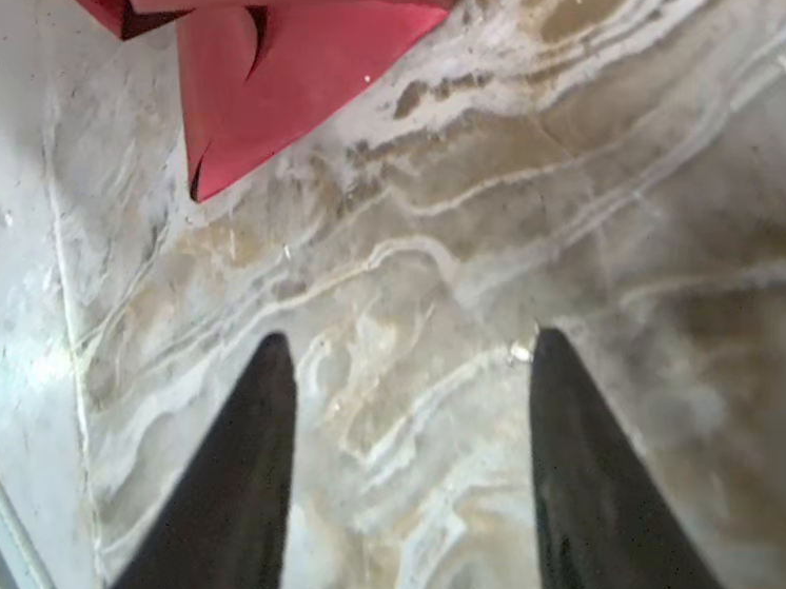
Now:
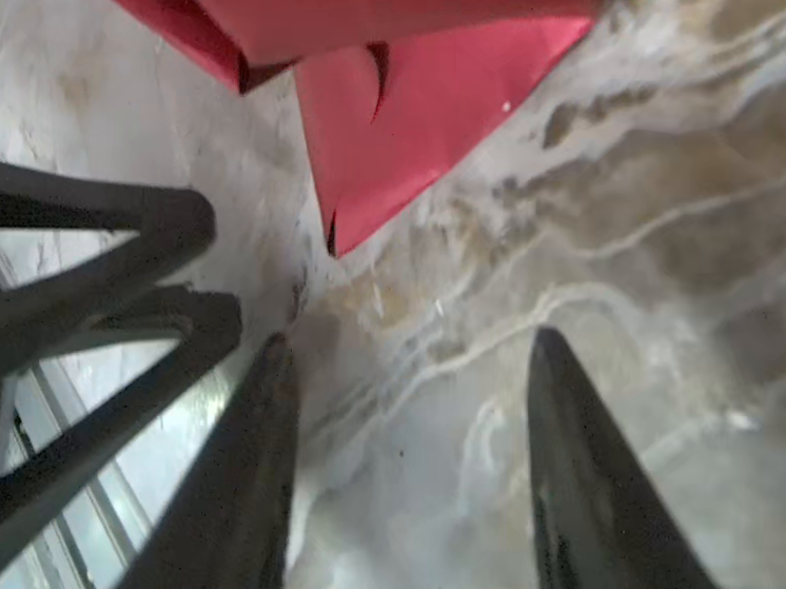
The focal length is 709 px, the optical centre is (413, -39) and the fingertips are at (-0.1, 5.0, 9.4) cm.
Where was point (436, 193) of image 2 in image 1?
[296, 149]
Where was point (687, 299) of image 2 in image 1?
[493, 254]
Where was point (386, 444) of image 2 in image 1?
[223, 372]
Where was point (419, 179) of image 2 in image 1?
[284, 136]
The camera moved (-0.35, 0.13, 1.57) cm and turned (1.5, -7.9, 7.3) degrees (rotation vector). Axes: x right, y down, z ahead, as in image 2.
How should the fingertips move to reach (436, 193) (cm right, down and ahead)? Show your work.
Same point in image 1: (296, 149)
Lens distortion: small, but non-square pixels can throw off triangulation
Depth by eye ≈ 15.2 cm
Right of the camera ≈ 0.5 cm
Down from the camera ≈ 4.7 cm
From the fingertips = (right, down, depth) − fingertips = (0.5, 4.7, 15.2) − (-0.1, 5.0, 9.4) = (0.6, -0.3, 5.8) cm
Would closing now pinch that exact spot? no
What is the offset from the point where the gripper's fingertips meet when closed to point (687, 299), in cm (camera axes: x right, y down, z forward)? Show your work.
Same point in image 1: (493, 254)
Lens distortion: small
With the camera's turn undone = (493, 254) rotated by (-1.5, 7.9, -7.3) degrees = (635, 266)
Parallax in x = 635 − 687 = -52 px
Pixels from centre = 635 − 413 = 222 px
Depth = (focal length × move right − pixels from centre × move ahead) / parallax = (709 × (-0.35) − 222 × 1.57) / (-52) = (-248.15 − 348.54) / (-52) = -596.69 / (-52) = 11.5 cm
Right of the camera ≈ 4.5 cm
Down from the camera ≈ 5.1 cm
From the fingertips = (right, down, depth) − fingertips = (4.5, 5.1, 11.5) − (-0.1, 5.0, 9.4) = (4.6, 0.1, 2.1) cm
Would closing now pinch that exact spot? no
